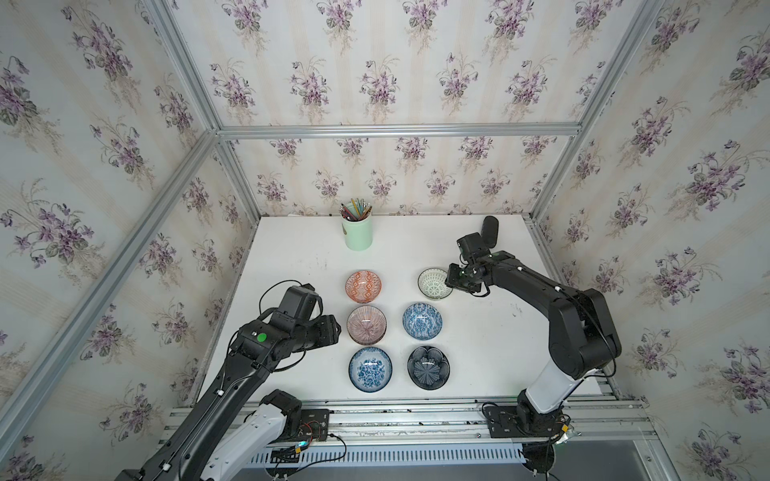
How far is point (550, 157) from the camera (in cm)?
106.4
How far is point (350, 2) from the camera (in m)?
0.737
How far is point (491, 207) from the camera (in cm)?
125.7
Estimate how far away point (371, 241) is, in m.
1.144
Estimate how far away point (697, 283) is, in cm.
65.1
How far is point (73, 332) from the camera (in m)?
0.508
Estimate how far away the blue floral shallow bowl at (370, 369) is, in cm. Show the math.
Real size ≈ 12.6 cm
Edges: (347, 369), (393, 369)
Size in the image = 393 − 347 = 46 px
Focal length ≈ 290 px
Distance = focal length × real size / size in the image = 290 × 12.6 / 46 = 79.4 cm
